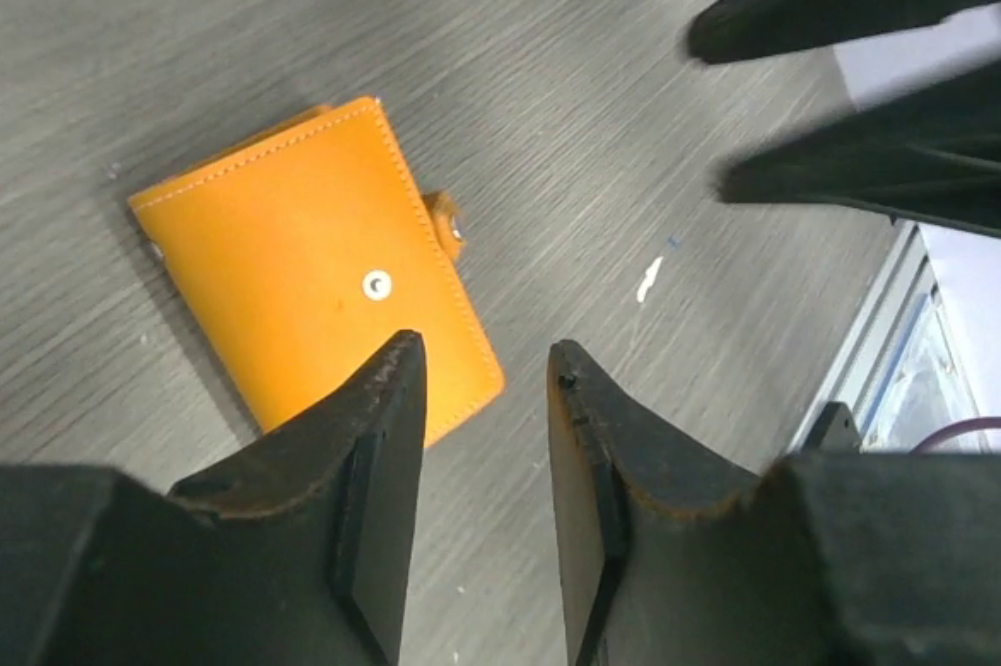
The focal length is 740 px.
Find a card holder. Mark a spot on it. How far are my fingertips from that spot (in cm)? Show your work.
Where the fingertips would meet: at (482, 349), depth ≈ 14.9 cm
Card holder: at (306, 243), depth ≈ 20.6 cm
Forward = object depth - fingertip depth = 20.6 - 14.9 = 5.7 cm
Right of the fingertips ≈ -5.0 cm
Down from the fingertips ≈ -2.3 cm
Straight-line distance = sqrt(forward^2 + right^2 + down^2) = sqrt(5.7^2 + (-5.0)^2 + (-2.3)^2) = 7.9 cm
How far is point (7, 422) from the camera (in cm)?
18.3
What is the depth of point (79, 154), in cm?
19.8
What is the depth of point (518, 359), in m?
0.300
